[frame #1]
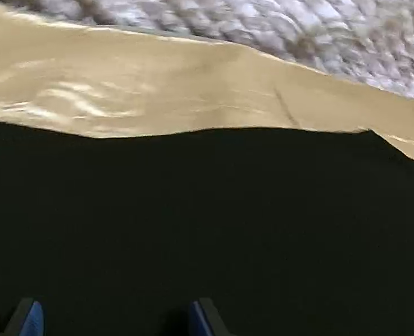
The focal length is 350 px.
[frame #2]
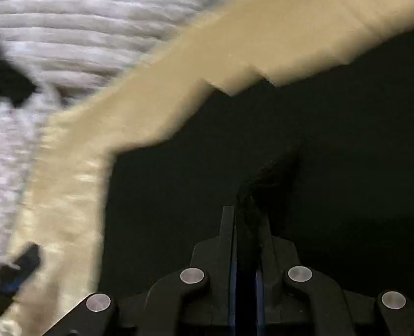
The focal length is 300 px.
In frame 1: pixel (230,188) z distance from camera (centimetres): 18.2
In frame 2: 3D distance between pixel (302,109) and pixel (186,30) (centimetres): 30.8
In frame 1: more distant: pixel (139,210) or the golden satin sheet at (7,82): golden satin sheet at (7,82)
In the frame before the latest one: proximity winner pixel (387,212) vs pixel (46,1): pixel (387,212)
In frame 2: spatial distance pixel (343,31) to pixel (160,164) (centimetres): 17.4
